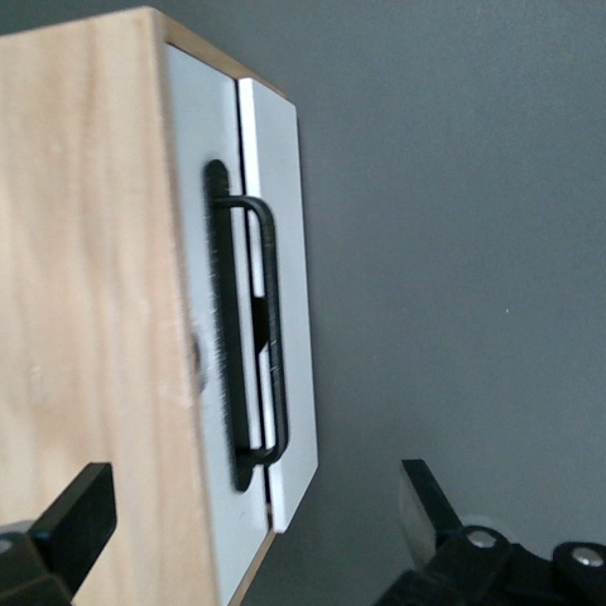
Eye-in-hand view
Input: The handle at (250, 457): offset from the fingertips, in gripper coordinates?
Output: Left: 15 mm, down: 49 mm and forward: 152 mm.
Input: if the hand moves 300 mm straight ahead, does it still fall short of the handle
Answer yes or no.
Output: No.
